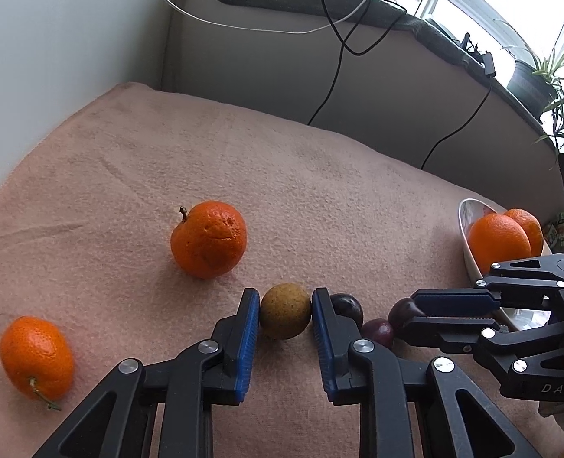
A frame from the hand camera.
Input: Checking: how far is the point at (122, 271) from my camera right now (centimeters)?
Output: 12.5 cm.
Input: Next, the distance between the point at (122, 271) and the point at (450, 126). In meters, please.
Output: 0.529 m.
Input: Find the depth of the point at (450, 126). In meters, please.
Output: 0.398 m.
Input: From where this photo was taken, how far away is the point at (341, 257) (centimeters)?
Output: 17.9 cm.
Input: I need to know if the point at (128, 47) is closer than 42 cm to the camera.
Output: Yes.
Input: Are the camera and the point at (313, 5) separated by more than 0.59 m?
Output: No.
